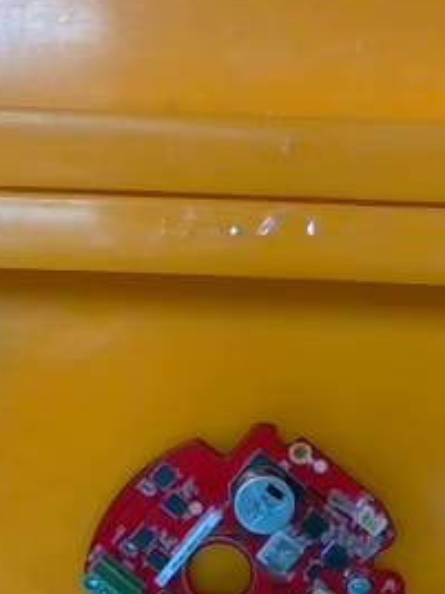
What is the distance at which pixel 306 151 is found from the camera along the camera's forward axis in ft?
0.589

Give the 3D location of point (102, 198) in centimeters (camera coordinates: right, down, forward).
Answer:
(-2.4, -1.9, 17.7)

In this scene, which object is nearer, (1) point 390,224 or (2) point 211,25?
(1) point 390,224

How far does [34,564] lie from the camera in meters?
0.249

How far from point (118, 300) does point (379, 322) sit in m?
0.073

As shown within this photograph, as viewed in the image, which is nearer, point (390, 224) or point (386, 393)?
point (390, 224)

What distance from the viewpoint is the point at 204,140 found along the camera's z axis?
0.583 ft

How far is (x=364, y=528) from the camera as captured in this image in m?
0.242

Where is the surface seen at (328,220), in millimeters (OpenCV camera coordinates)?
(21, -15, 181)

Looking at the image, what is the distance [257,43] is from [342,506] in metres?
0.127

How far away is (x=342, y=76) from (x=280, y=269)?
83 mm

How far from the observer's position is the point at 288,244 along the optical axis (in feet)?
0.594

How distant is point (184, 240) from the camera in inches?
7.06

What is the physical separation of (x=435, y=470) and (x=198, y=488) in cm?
7.0

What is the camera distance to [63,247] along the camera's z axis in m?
0.179

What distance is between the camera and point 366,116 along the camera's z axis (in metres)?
0.245

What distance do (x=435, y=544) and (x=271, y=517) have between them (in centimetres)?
6.0

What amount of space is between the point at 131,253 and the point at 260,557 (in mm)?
109

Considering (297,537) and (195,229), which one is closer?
(195,229)

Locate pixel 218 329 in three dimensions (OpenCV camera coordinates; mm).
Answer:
(-1, 9, 246)

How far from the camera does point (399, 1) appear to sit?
0.796ft
